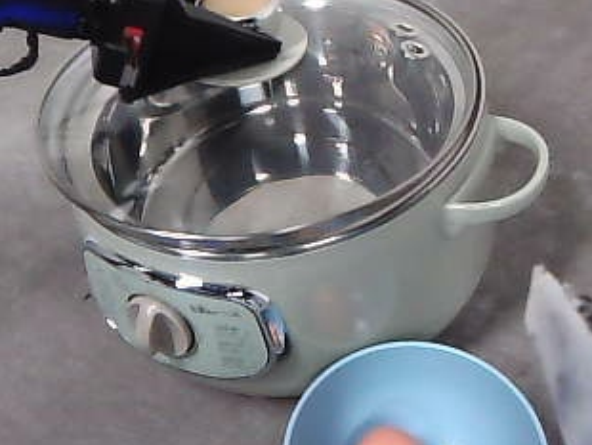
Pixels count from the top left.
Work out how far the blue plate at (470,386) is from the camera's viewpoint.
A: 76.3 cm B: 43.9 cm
B
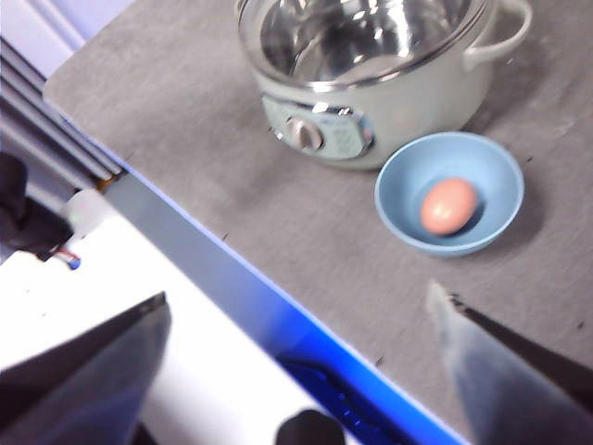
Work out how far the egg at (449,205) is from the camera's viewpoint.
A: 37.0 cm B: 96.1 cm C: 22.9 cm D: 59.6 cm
A
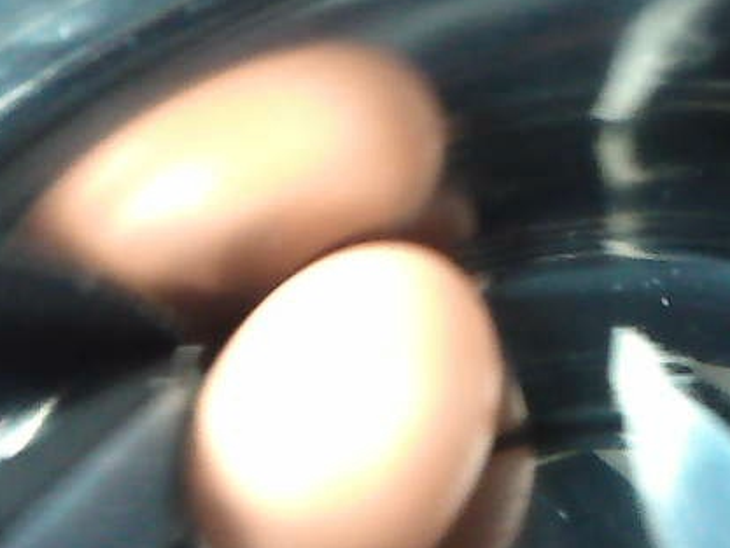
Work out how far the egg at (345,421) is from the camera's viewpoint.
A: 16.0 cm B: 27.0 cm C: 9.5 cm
C
